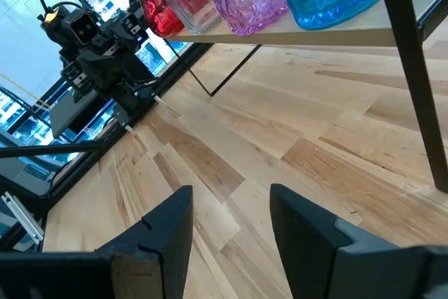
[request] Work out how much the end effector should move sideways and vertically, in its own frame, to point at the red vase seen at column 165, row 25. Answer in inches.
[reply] left 3.0in, up 3.6in
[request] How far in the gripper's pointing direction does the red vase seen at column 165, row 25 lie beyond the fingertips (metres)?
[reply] 0.369m
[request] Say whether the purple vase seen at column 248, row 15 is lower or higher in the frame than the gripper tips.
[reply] higher
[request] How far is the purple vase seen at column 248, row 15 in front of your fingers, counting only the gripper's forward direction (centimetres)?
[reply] 14.9cm
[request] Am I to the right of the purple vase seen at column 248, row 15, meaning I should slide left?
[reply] no
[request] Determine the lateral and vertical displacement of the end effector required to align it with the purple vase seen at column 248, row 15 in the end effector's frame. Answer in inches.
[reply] right 0.9in, up 3.2in
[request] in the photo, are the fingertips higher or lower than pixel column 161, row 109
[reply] lower
